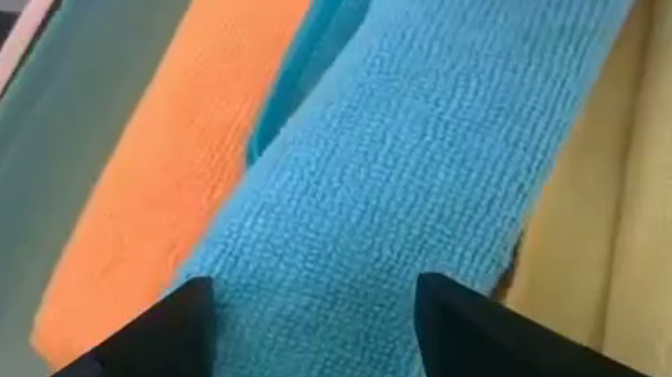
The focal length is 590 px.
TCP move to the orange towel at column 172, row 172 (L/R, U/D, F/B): left 33 millimetres, up 8 millimetres and forward 54 millimetres
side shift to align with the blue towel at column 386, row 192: right 16 millimetres
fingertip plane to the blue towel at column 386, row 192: 15 millimetres
